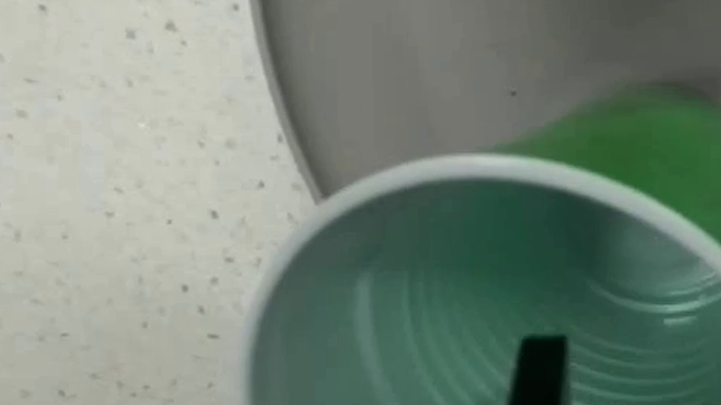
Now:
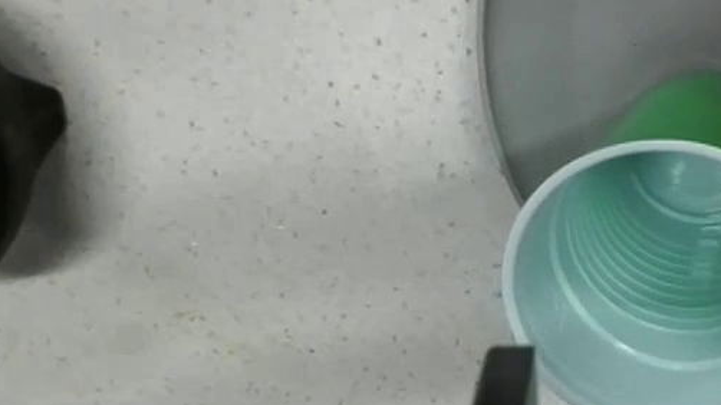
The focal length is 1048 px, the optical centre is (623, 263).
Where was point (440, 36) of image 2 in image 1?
[279, 179]
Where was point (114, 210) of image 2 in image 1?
out of view
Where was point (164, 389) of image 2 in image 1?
out of view
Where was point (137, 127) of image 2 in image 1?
out of view
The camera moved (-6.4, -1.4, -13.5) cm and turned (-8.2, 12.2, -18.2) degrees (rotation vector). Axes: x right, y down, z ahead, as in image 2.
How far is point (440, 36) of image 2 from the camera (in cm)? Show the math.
In image 1: (279, 179)
Lens distortion: small
With the camera's turn undone = (279, 179) rotated by (8.2, -12.2, 18.2) degrees = (74, -145)
Disparity in x = 74 - 440 = -366 px
Pixels from centre = 74 - 623 = -549 px
Depth = (focal length * move right - pixels from centre * move ahead) / disparity = (1048 * (-6.4) - (-549) * (-13.5)) / (-366) = (-6707.2 - 7411.5) / (-366) = -14118.7 / (-366) = 38.6 cm
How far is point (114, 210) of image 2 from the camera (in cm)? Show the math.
In image 1: out of view, so can't triangulate
Depth ≈ 43.5 cm
